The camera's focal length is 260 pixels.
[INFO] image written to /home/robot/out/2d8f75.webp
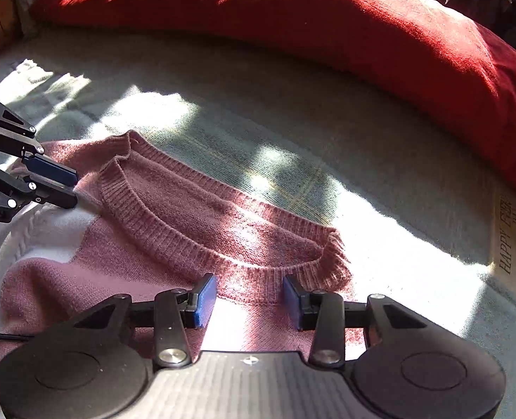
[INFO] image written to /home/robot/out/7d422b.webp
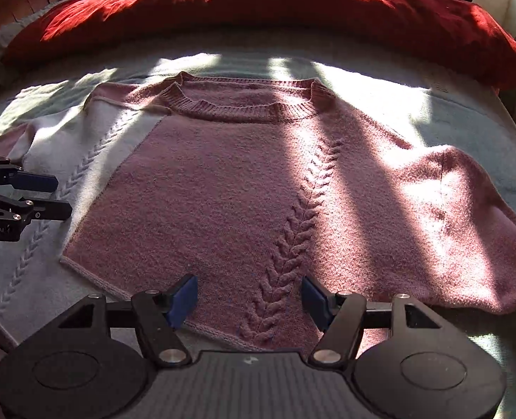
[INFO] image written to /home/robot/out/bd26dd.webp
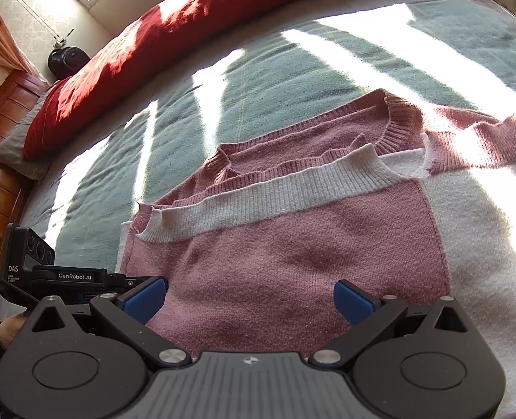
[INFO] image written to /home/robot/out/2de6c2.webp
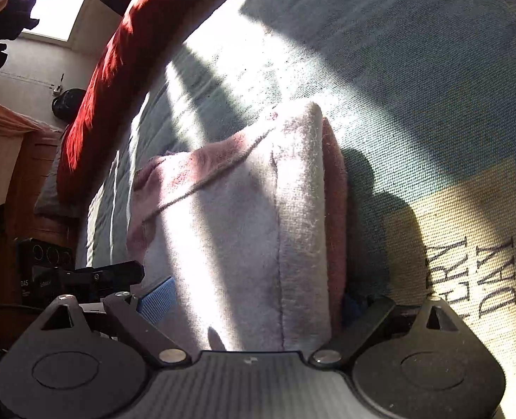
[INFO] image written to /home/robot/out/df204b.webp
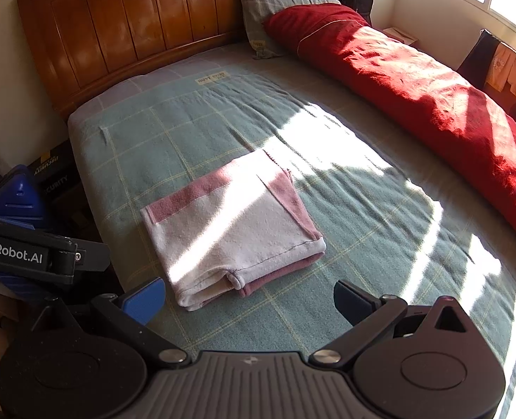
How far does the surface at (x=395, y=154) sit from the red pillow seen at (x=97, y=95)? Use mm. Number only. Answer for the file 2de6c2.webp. 864
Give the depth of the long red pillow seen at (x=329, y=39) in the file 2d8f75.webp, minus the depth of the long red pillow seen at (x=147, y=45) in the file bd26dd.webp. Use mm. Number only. -297
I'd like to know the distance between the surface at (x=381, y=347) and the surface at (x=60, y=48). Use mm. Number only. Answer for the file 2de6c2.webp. 3053
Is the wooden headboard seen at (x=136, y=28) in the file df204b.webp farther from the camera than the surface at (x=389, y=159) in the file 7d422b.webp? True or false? true
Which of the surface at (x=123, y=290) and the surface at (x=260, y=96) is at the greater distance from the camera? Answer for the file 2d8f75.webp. surface at (x=260, y=96)
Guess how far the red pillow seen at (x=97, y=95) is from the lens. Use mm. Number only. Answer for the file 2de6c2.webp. 665
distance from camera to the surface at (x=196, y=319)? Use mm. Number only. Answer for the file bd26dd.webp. 201
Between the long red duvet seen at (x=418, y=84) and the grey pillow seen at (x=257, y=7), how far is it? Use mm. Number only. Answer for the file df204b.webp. 704
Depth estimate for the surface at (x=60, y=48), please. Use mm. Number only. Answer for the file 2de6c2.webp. 1660
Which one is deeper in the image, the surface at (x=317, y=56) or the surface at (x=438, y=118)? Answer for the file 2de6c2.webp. surface at (x=317, y=56)
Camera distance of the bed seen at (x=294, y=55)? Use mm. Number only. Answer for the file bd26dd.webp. 352
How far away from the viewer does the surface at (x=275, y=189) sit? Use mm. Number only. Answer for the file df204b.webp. 470
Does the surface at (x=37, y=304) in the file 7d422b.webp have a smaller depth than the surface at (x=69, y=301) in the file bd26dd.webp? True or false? true
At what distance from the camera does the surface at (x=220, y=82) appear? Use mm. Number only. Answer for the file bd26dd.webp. 416
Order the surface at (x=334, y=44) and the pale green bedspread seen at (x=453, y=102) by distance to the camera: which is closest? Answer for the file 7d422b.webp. pale green bedspread seen at (x=453, y=102)
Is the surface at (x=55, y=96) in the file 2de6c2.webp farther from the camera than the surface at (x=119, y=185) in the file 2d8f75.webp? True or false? true
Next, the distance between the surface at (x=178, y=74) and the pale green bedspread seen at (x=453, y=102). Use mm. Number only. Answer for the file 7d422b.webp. 432
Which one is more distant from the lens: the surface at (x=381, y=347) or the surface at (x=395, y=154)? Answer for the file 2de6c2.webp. surface at (x=395, y=154)
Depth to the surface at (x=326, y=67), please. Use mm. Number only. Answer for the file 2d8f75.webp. 311
